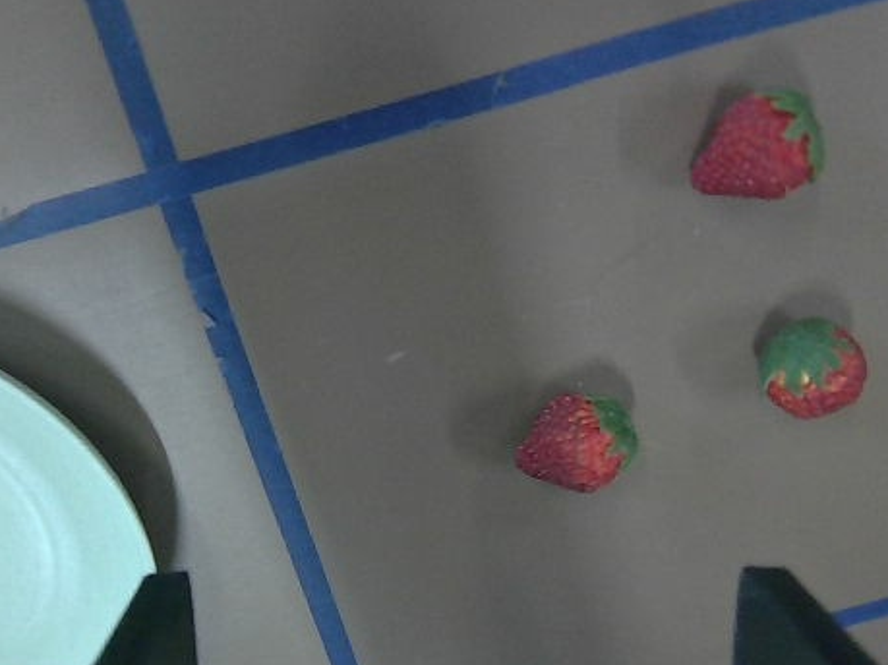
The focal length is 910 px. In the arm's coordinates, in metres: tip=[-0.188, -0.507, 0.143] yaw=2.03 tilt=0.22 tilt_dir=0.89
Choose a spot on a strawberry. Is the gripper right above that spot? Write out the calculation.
Strawberry: pixel (763, 153)
Spot straight below the gripper: (401, 324)
Error right in the image ≈ 0.098 m
Error up in the image ≈ 0.054 m
Image right, in the arm's axes = (cos(yaw), sin(yaw)) = (cos(2.03), sin(2.03)) = (-0.443, 0.896)
Image up, in the arm's axes = (-sin(yaw), cos(yaw)) = (-0.896, -0.443)
Move = error right * image right + error up * image up = 0.098 * (-0.443, 0.896) + 0.054 * (-0.896, -0.443) = (-0.092, 0.064) m
New position = tip + move = (-0.188, -0.507) + (-0.092, 0.064) = (-0.280, -0.443) m
Length of the move = sqrt((-0.092)^2 + 0.064^2) = 0.112 m
Lined up (within 0.02 m)? 0.112 >= 0.02, so no
